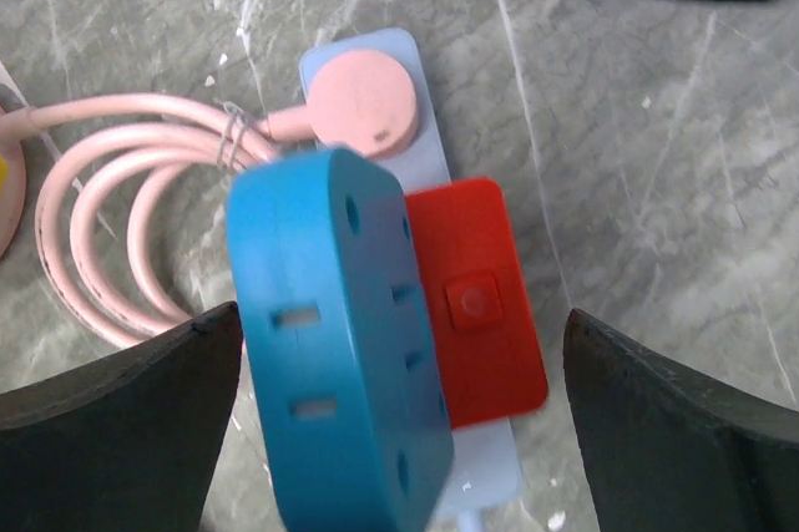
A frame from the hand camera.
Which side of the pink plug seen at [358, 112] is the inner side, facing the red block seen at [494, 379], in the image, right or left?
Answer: Right.
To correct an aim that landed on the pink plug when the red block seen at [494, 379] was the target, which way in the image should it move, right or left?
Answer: Right.
